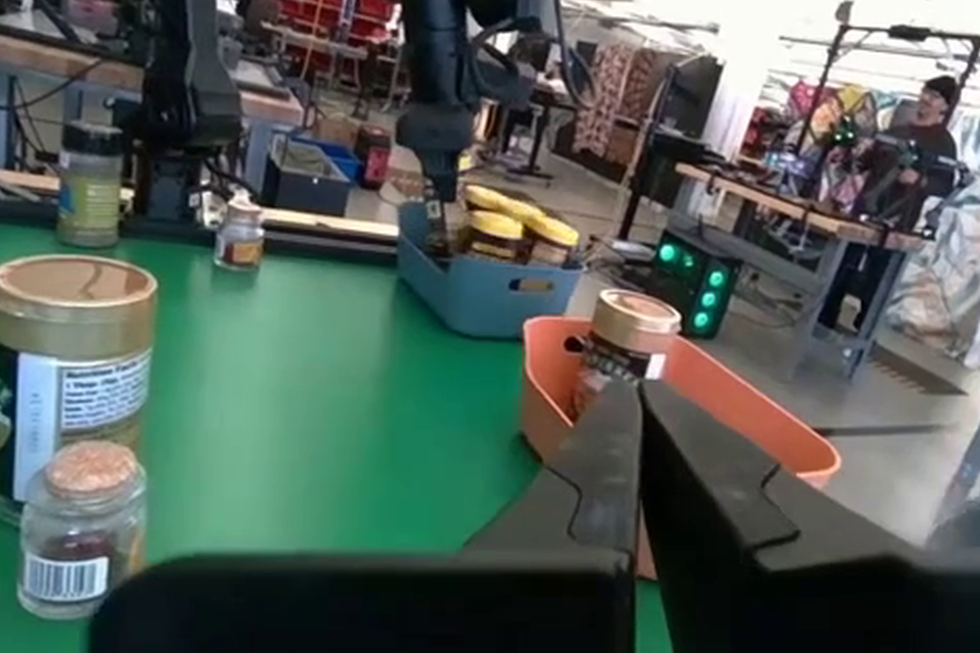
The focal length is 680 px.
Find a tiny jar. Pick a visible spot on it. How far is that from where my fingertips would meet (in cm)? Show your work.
Where the fingertips would meet: at (626, 419), depth ~ 10.9 cm
Tiny jar: at (84, 516), depth ~ 25.3 cm
Forward = object depth - fingertip depth = 25.3 - 10.9 = 14.4 cm
Right of the fingertips ~ -19.0 cm
Down from the fingertips ~ 6.2 cm
Distance = sqrt(forward**2 + right**2 + down**2) = sqrt(14.4**2 + (-19.0)**2 + 6.2**2) = 24.6 cm
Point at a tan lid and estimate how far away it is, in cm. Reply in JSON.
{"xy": [51, 284], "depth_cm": 29.5}
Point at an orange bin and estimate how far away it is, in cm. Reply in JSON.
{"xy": [699, 376], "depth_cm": 51.9}
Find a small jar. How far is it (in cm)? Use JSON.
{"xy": [92, 140], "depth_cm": 60.5}
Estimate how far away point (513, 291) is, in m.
0.663
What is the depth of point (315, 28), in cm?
422.5
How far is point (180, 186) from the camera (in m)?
0.661
